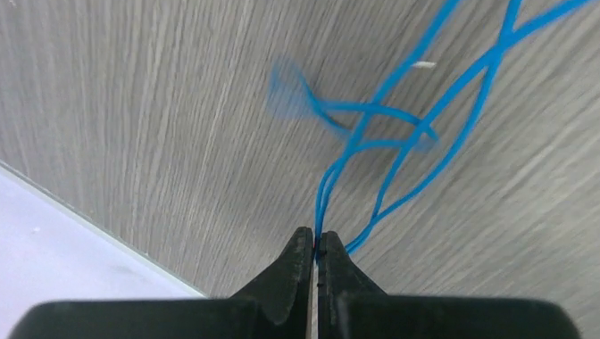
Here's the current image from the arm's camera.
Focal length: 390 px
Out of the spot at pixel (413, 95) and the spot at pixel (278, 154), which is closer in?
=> the spot at pixel (413, 95)
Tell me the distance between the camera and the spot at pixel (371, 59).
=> about 132mm
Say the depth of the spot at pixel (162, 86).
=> about 182mm
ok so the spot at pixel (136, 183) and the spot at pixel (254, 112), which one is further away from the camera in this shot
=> the spot at pixel (136, 183)
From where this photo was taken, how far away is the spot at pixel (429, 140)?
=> about 139mm
